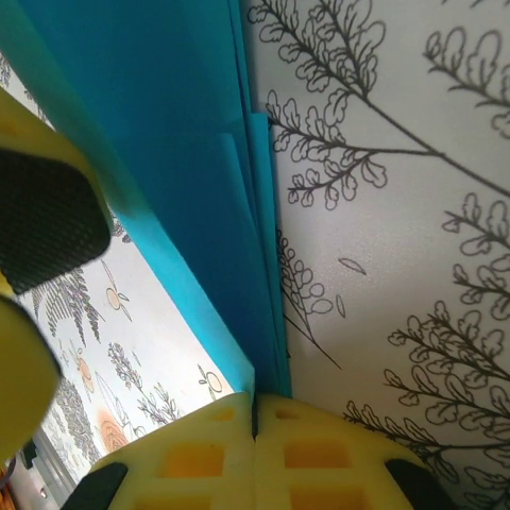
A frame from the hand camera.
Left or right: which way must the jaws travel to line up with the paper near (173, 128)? left
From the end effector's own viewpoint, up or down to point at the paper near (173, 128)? up
